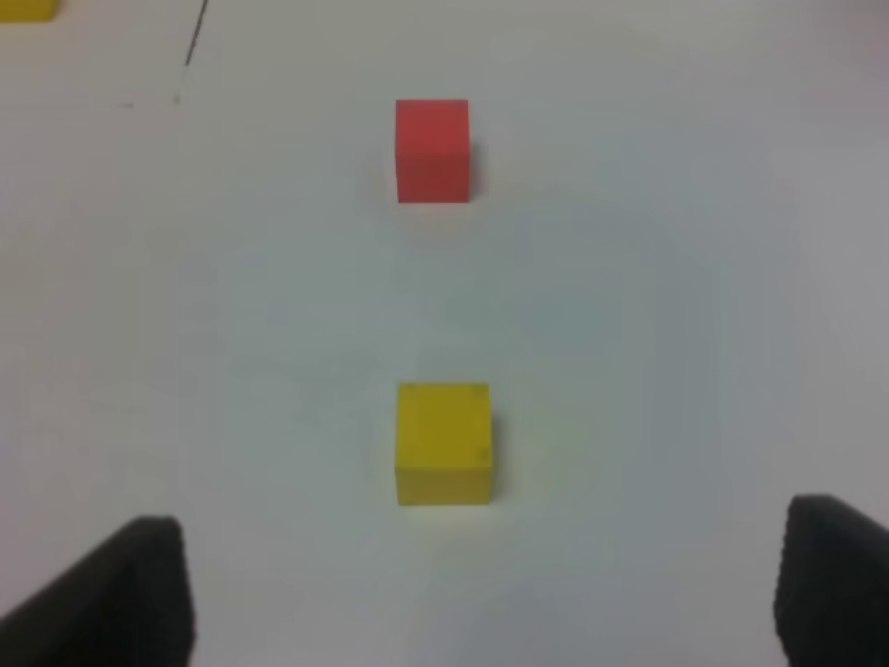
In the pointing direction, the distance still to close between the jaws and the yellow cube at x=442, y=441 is 0.20 metres.
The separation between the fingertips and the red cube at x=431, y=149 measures 0.34 metres.
